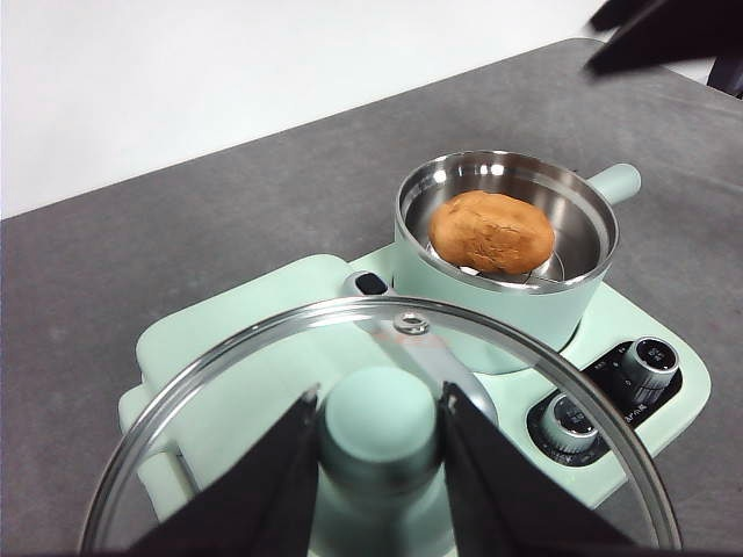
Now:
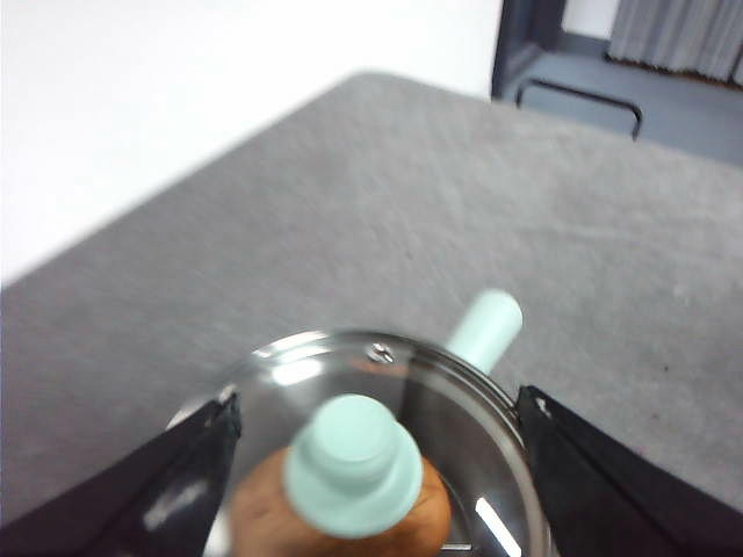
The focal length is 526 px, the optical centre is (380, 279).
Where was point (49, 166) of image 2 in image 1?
[344, 53]
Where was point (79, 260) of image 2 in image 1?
[343, 123]
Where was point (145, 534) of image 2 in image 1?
on the gripper
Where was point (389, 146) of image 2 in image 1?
[584, 96]
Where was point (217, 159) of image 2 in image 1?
[445, 80]
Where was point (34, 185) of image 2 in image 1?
[333, 64]
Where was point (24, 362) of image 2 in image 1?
[306, 168]
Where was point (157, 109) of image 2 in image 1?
[418, 31]
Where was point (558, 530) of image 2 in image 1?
on the gripper
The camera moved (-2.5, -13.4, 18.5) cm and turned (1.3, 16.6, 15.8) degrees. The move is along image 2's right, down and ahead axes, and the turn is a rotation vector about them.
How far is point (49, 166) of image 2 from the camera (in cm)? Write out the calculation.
Match in image 1: (344, 53)
Lens distortion: small
With the camera's turn undone = (344, 53) rotated by (-1.3, -16.6, -15.8) degrees = (121, 90)
Shift in y = 90 − 166 = -76 px
Pixels from centre = 90 − 279 = -189 px
Depth = (focal length × move down − pixels from centre × move ahead) ÷ shift = (526 × (-13.4) − (-189) × 18.5) ÷ (-76) = (-7048.4 − (-3496.5)) ÷ (-76) = -3551.9 ÷ (-76) = 46.7 cm
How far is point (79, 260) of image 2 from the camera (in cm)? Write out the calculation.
Match in image 1: (343, 123)
Lens distortion: small
With the camera's turn undone = (343, 123) rotated by (-1.3, -16.6, -15.8) degrees = (141, 163)
Shift in y = 163 − 260 = -97 px
Pixels from centre = 163 − 279 = -116 px
Depth = (focal length × move down − pixels from centre × move ahead) ÷ shift = (526 × (-13.4) − (-116) × 18.5) ÷ (-97) = (-7048.4 − (-2146)) ÷ (-97) = -4902.4 ÷ (-97) = 50.5 cm
